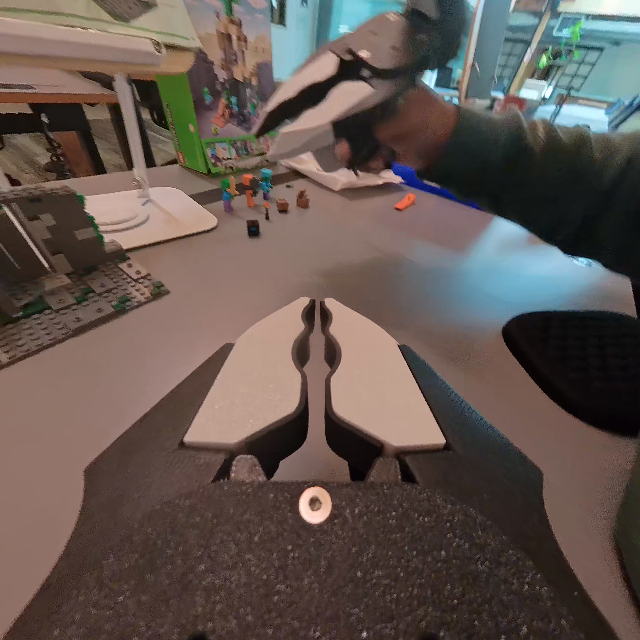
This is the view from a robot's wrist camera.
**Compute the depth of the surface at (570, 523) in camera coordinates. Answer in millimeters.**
I'd say 163 mm.

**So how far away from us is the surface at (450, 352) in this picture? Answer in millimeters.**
Roughly 254 mm.

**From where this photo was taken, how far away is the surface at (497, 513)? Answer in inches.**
Depth: 2 in.

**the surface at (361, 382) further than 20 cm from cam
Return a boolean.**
false

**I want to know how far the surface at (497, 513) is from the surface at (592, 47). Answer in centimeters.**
Looks like 724 cm.

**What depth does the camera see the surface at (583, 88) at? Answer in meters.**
That's 4.35 m.

